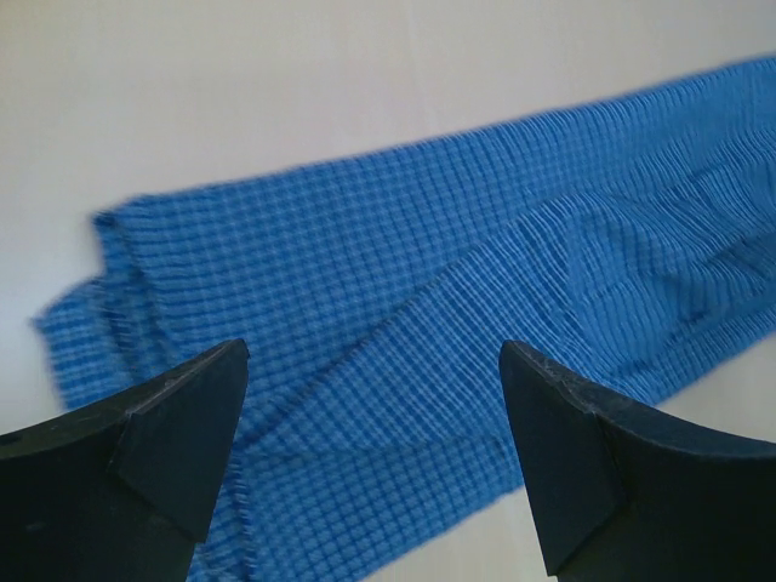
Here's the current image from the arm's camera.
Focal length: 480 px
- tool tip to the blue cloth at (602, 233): 0.263 meters.
